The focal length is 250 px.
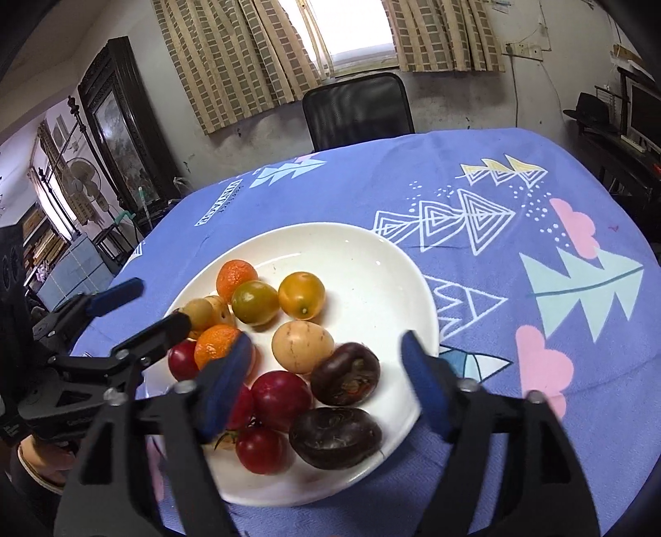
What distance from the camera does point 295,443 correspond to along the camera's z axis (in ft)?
0.37

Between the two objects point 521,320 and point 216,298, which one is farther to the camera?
point 216,298

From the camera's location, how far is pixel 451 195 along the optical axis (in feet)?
0.88

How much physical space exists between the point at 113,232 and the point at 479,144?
2828 millimetres

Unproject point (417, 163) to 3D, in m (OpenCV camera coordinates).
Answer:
(0.138, -0.163, 0.349)

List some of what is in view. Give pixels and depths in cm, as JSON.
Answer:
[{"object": "orange", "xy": [215, 345], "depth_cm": 16.2}, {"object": "plate", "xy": [350, 248], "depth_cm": 23.2}, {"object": "tan melon", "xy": [302, 346], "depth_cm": 14.9}, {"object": "black chair", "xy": [358, 111], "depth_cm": 86.7}, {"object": "red plum", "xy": [281, 399], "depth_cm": 13.0}]

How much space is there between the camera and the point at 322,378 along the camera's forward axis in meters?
0.13

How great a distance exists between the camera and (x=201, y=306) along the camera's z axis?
0.586 ft

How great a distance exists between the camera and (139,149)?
43.12 inches

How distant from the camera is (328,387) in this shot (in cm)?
13.1

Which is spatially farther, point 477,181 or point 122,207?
point 122,207

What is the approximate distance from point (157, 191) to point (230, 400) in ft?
5.56

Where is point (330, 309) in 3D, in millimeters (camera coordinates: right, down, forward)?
(3, 33, 211)

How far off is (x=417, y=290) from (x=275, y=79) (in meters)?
1.12

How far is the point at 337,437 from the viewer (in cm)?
10.5

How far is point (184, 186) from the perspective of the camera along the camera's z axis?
1.17 meters

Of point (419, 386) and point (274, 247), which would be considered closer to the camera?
point (419, 386)

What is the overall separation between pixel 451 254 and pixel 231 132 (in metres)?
1.41
